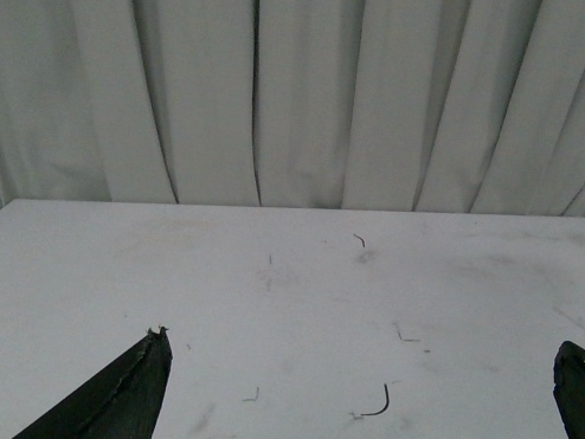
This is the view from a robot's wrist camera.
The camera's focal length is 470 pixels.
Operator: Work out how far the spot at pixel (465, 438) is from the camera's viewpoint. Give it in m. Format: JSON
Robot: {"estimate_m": 0.365}
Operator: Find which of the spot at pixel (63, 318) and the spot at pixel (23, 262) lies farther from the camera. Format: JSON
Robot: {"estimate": "spot at pixel (23, 262)"}
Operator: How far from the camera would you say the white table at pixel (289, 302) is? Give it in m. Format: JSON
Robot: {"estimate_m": 0.515}
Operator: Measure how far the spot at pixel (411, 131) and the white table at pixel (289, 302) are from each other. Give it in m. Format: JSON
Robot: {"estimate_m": 0.275}
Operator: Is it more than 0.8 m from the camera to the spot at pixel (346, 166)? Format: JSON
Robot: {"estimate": false}
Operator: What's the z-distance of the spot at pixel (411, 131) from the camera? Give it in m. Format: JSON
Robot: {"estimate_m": 0.610}
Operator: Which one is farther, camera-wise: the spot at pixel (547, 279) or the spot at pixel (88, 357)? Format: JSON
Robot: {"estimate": "spot at pixel (547, 279)"}
